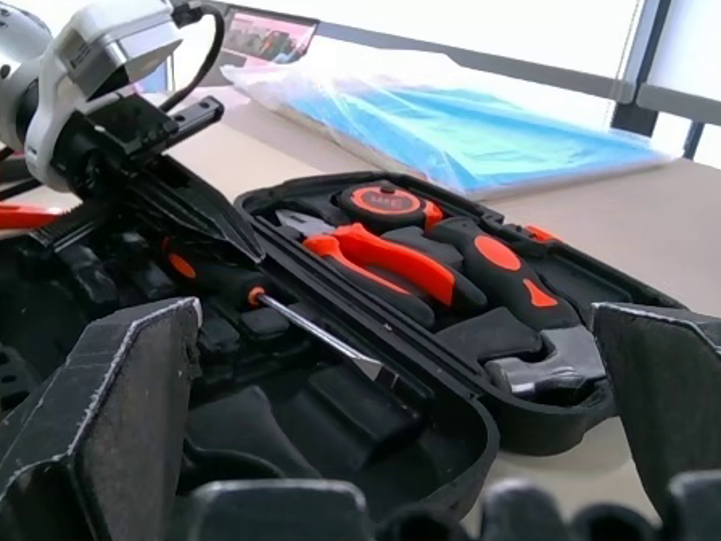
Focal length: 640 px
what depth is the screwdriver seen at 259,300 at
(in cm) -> 28.1 centimetres.
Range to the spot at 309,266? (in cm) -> 30.4 centimetres.
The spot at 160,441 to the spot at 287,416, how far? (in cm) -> 15.4 centimetres.
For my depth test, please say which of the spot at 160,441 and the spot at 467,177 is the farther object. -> The spot at 467,177.
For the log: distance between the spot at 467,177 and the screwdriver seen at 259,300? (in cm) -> 27.4 centimetres.
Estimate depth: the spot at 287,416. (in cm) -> 23.0 centimetres.
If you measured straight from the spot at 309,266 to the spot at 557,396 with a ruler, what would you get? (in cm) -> 12.7 centimetres.
